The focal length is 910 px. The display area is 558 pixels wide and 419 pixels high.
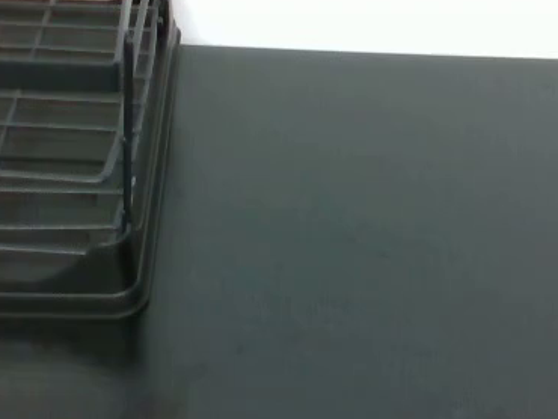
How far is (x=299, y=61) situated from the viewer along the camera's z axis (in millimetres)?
614

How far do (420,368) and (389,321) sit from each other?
0.100 feet

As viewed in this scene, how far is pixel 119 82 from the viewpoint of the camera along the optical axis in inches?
14.16

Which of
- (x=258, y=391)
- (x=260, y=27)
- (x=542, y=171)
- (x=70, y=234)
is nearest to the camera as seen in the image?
(x=258, y=391)

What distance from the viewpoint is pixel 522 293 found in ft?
1.49

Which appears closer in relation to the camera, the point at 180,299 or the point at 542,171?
the point at 180,299

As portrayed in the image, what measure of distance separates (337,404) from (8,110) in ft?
0.89

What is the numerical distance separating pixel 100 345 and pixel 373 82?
0.28 meters

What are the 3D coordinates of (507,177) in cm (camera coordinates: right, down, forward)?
(13.2, -1.9, 52.9)

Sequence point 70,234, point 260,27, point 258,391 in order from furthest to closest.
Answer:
1. point 260,27
2. point 70,234
3. point 258,391

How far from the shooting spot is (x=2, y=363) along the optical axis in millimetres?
398

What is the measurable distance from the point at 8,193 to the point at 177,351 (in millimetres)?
135

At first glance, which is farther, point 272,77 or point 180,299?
point 272,77

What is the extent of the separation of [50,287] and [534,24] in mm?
405

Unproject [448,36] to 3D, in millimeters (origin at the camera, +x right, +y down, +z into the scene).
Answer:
(121, -123, 662)

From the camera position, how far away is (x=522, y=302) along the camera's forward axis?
1.474ft

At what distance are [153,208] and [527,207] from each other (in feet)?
0.67

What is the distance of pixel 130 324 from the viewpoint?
1.385 ft

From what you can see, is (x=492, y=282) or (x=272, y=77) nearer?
(x=492, y=282)

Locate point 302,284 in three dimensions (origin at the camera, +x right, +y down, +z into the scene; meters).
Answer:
(0.012, 0.037, 0.449)

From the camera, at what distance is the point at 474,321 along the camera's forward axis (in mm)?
436

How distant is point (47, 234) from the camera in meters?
0.45

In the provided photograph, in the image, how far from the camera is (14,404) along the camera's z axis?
0.38m
